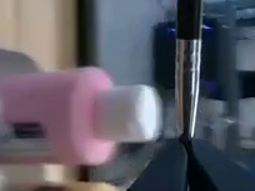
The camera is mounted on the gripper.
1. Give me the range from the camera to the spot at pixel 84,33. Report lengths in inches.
~17.8 in.
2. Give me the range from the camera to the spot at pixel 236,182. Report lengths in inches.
~3.0 in.
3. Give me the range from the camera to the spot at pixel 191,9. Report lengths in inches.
~3.8 in.
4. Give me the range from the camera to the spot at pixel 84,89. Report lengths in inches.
~7.8 in.
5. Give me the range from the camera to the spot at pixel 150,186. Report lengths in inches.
~3.0 in.
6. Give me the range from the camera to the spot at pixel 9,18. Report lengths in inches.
~14.2 in.
